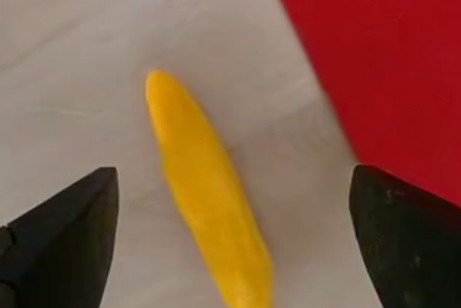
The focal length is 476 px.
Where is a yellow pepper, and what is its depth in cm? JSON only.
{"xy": [208, 191], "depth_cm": 10.8}
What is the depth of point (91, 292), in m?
0.085
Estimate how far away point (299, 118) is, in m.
0.110
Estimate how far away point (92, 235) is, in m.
0.084
